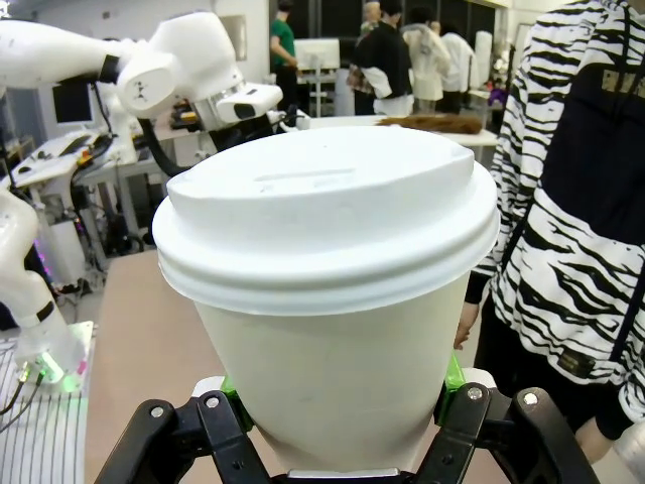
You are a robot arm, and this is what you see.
Q1. If I'm looking through this camera, how far away is the spot at (93, 28)?
A1. 4.13 m.

Q2. If I'm looking through this camera, how far away is the spot at (89, 225)?
A2. 1.98 m.

Q3. If I'm looking through this camera, how far away is the spot at (459, 117)?
A3. 1.92 m.

Q4. If I'm looking through this camera, how far away is the spot at (285, 56)?
A4. 3.90 m.

Q5. If I'm looking through this camera, how far away is the spot at (398, 106)?
A5. 2.84 m.

Q6. If I'm looking through this camera, how far away is the spot at (113, 385)?
A6. 0.55 m.

Q7. The spot at (93, 28) to the spot at (113, 385), how far?
A7. 6.03 m.

Q8. Less than 0.2 m from the camera: is that where the spot at (88, 469) is? Answer yes or no.
A8. No.

